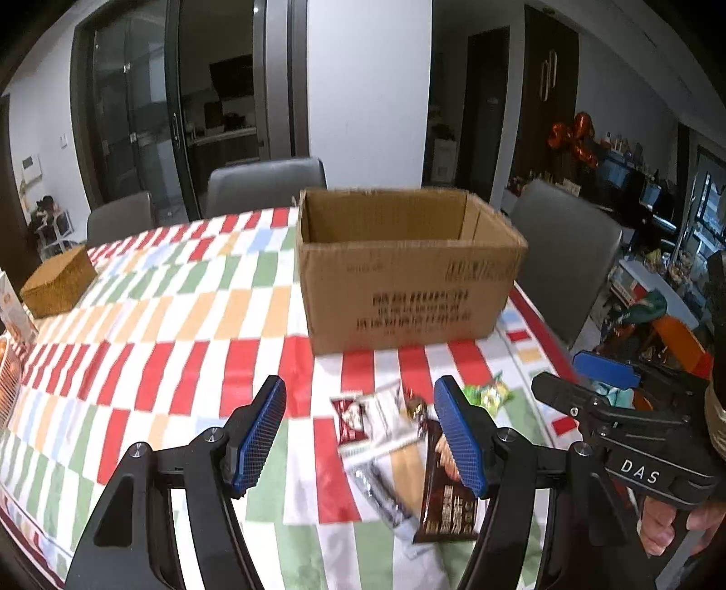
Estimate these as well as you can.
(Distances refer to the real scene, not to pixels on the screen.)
For the log: distance between point (464, 266) and point (243, 208)?
69.3 cm.
Distance, point (259, 517) to point (521, 168)?
276.9 cm.
Find the distance between point (563, 262) and point (162, 184).
198.4 cm.
does the camera sit more than 87 cm from point (563, 262)
Write 1 for yes and 0 for no.
0
